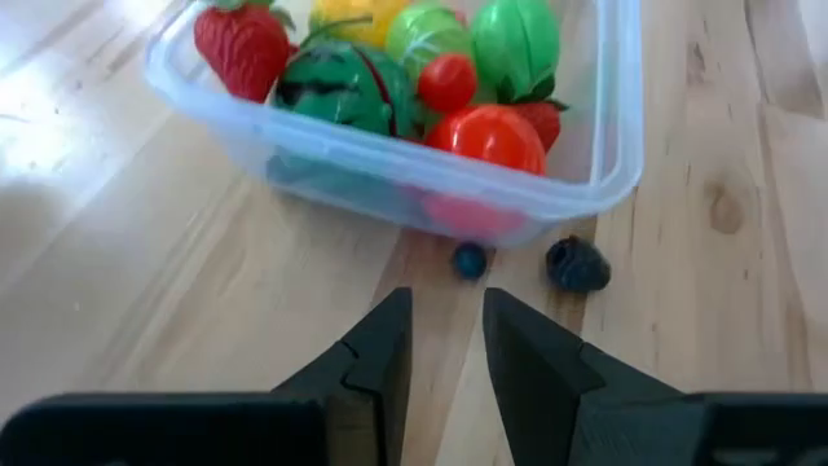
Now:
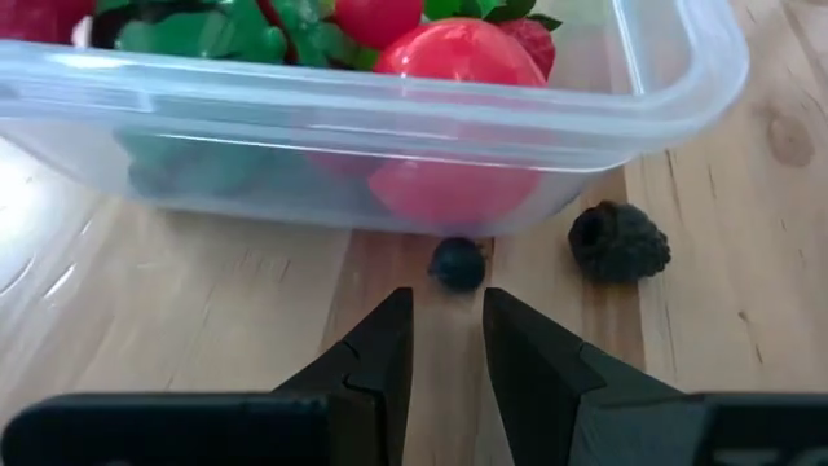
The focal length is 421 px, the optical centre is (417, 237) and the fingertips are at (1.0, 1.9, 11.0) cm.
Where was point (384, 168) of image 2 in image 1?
[431, 196]
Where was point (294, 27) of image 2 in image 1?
[397, 103]
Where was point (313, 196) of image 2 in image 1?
[385, 202]
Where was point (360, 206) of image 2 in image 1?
[412, 214]
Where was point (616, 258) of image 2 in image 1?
[572, 275]
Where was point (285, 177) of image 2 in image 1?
[372, 190]
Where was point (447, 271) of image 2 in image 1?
[461, 266]
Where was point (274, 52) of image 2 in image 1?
[380, 117]
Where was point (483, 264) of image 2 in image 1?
[485, 263]
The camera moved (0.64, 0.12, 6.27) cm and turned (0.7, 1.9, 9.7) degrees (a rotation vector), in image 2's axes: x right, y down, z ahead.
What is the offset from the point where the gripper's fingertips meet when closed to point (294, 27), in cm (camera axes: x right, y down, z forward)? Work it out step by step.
In image 1: (397, 103)
Lens distortion: small
Without the rotation = (397, 103) rotated by (-0.7, -1.9, -9.7) degrees = (361, 115)
Disparity in y = 115 - 27 = 88 px
Pixels from centre = 115 - 237 = -122 px
Depth = (focal length * move down - pixels from centre * move ahead) / disparity = (421 * 0.12 - (-122) * 6.27) / 88 = (50.52 - (-764.94)) / 88 = 815.46 / 88 = 9.3 cm
Right of the camera = (x - centre x) * depth / focal length = (294 - 417) * 9.3 / 421 = -2.7 cm
Down from the camera = (y - centre y) * depth / focal length = (27 - 237) * 9.3 / 421 = -4.6 cm
From the fingertips = (right, down, depth) - fingertips = (-2.7, -4.6, 9.3) - (1.0, 1.9, 11.0) = (-3.7, -6.5, -1.7) cm
Would closing now pinch that exact spot? no
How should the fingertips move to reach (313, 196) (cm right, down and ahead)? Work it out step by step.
In image 1: (385, 202)
Lens distortion: small
Without the rotation = (385, 202) rotated by (-0.7, -1.9, -9.7) degrees = (366, 214)
Disparity in x = 366 - 313 = 53 px
Pixels from centre = 366 - 417 = -51 px
Depth = (focal length * move right - pixels from centre * move ahead) / disparity = (421 * 0.64 - (-51) * 6.27) / 53 = (269.44 - (-319.77)) / 53 = 589.21 / 53 = 11.1 cm
Right of the camera = (x - centre x) * depth / focal length = (313 - 417) * 11.1 / 421 = -2.7 cm
Down from the camera = (y - centre y) * depth / focal length = (196 - 237) * 11.1 / 421 = -1.1 cm
From the fingertips = (right, down, depth) - fingertips = (-2.7, -1.1, 11.1) - (1.0, 1.9, 11.0) = (-3.7, -3.0, 0.1) cm
Would closing now pinch that exact spot? no
